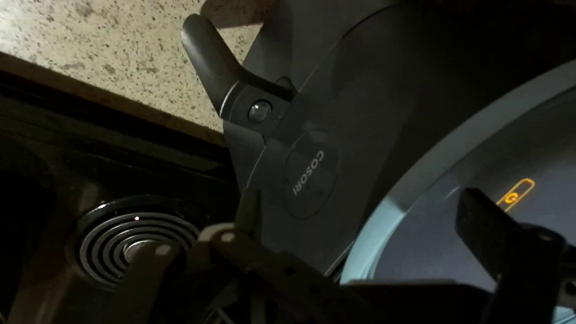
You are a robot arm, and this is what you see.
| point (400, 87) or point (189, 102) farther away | point (189, 102) |
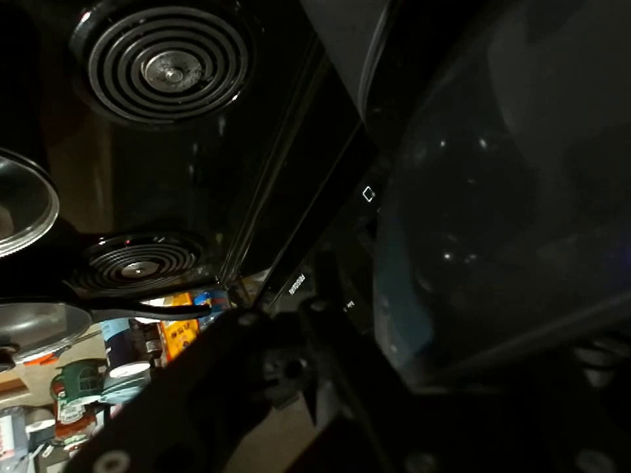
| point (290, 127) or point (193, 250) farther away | point (193, 250) |
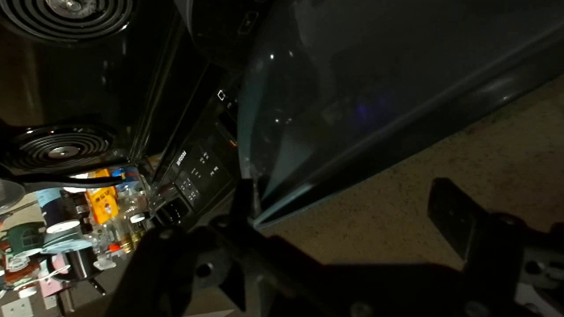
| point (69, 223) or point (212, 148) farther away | point (69, 223) |
